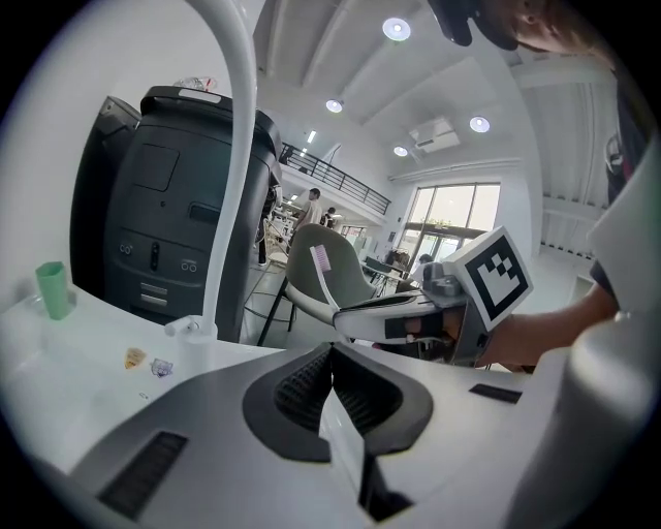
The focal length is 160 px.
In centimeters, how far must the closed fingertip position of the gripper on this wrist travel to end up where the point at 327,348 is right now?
1.8

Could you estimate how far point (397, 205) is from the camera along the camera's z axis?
19.422 ft

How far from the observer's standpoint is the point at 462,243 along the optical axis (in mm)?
3807

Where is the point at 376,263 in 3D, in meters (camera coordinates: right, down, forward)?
(0.453, -0.016, 1.441)

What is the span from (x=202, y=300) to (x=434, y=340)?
580 millimetres

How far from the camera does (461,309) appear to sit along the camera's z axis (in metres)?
0.10

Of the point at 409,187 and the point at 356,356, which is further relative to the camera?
the point at 409,187

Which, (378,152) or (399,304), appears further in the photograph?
(378,152)

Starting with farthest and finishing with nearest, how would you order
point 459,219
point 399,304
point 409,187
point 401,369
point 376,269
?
point 409,187 > point 459,219 > point 376,269 > point 399,304 > point 401,369

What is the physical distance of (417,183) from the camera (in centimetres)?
517.2

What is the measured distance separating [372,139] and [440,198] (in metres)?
3.35

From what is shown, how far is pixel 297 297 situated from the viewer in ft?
2.47

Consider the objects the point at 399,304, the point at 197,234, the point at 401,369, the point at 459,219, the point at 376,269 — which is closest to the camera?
the point at 401,369

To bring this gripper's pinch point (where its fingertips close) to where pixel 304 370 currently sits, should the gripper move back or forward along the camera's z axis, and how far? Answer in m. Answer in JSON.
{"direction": "back", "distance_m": 0.039}

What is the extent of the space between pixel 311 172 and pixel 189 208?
18.594ft

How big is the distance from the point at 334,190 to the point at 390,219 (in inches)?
103.44

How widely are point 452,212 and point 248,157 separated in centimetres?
599.4

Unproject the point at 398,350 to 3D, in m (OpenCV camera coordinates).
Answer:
(0.071, 0.087, 0.141)

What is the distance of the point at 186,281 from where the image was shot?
1.226 feet

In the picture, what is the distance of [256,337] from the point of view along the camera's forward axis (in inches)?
37.03

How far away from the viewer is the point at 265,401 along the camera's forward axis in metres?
0.04

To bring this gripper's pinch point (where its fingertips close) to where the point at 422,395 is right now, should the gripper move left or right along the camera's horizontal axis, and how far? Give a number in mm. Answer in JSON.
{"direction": "right", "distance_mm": 28}

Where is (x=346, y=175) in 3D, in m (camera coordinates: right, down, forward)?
(0.663, -3.338, 5.273)

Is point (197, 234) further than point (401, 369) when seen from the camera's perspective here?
Yes

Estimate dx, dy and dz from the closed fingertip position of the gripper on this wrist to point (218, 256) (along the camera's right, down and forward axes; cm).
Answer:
(-12.0, -6.2, 3.0)

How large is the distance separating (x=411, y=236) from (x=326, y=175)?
3.82m

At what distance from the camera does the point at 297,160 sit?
4.75 m
